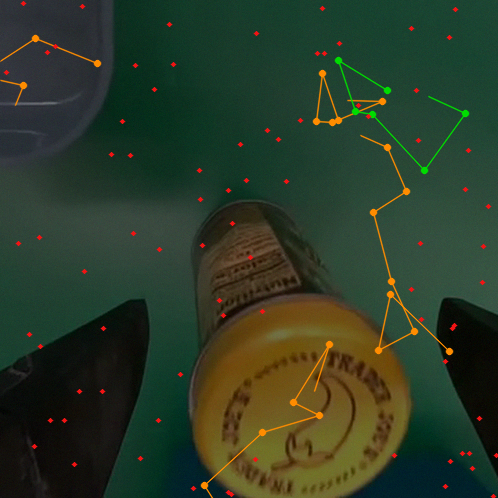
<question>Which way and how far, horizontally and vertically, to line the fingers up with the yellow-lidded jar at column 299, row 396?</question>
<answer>Left by 0.3 centimetres, down by 0.5 centimetres</answer>
